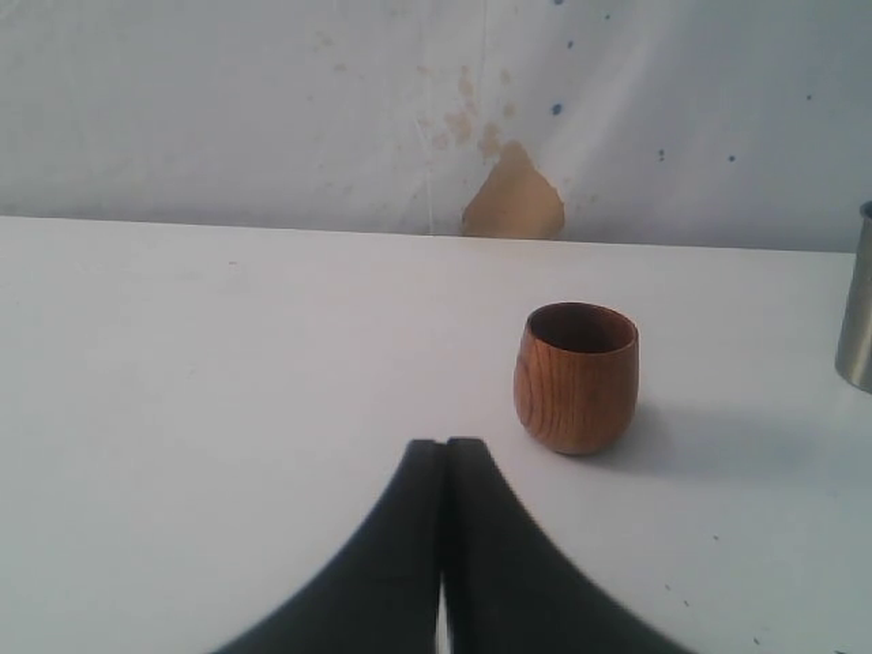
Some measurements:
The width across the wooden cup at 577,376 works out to 0.073 meters.
